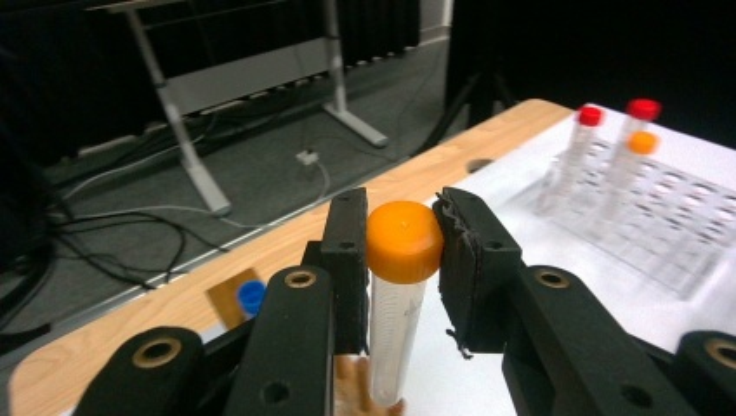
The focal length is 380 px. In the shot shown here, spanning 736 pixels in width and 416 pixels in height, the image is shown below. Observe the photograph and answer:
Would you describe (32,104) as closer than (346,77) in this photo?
Yes

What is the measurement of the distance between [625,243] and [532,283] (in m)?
0.364

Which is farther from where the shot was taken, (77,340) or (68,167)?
(68,167)

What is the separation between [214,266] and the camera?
40.6cm

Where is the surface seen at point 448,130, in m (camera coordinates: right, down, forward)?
(0.384, -0.361, 1.760)

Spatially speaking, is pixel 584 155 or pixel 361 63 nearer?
pixel 584 155

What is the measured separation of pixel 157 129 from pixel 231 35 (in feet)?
1.978

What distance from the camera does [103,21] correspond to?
5.071 feet

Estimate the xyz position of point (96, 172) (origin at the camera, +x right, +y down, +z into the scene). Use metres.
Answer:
(-1.163, -0.153, 1.605)

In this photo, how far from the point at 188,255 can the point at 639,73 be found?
55.35 inches

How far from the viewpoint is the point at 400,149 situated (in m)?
1.640

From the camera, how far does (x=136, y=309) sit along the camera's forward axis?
36.8 centimetres

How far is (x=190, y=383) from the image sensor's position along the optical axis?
55 millimetres

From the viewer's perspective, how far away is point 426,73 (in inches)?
90.00

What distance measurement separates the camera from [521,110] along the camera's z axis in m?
0.650

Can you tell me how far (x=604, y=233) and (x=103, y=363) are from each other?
0.483 metres

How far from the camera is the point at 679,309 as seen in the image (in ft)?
1.057
